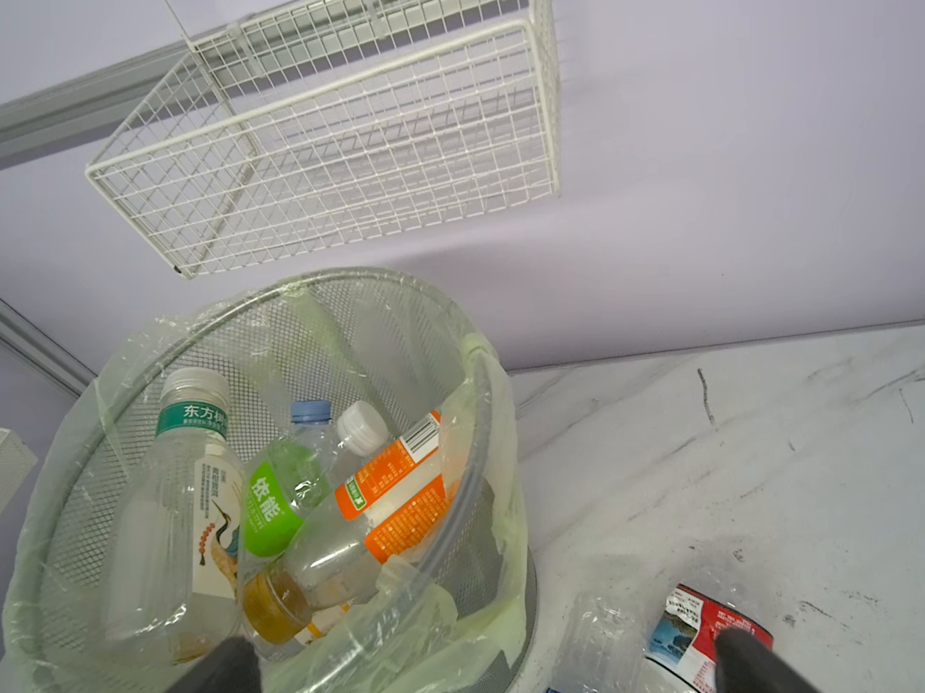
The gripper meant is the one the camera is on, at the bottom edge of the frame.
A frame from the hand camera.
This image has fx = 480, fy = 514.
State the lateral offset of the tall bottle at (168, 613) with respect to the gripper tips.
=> left 15.3 centimeters
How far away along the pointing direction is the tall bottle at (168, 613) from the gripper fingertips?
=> 9.8 centimeters
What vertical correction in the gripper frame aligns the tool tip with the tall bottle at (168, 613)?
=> down 10.9 centimeters
